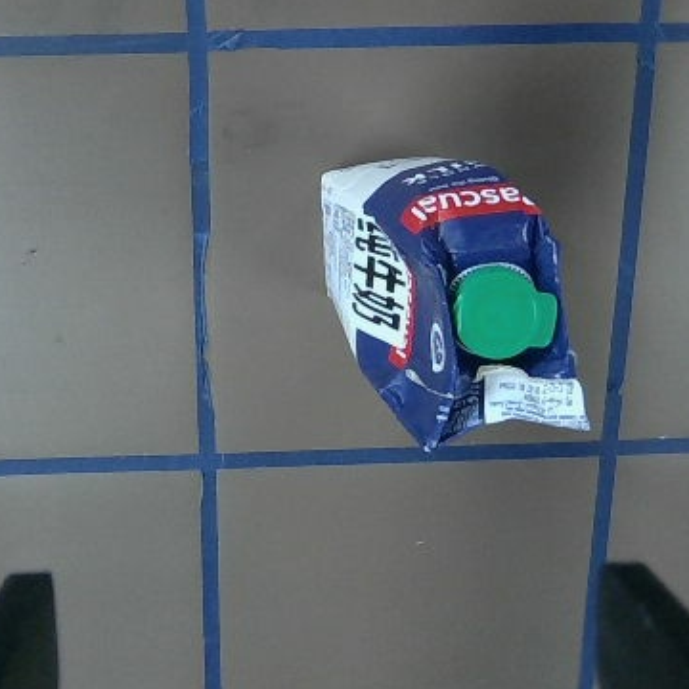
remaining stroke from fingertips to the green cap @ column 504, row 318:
5.8 in
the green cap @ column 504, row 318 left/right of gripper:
Right
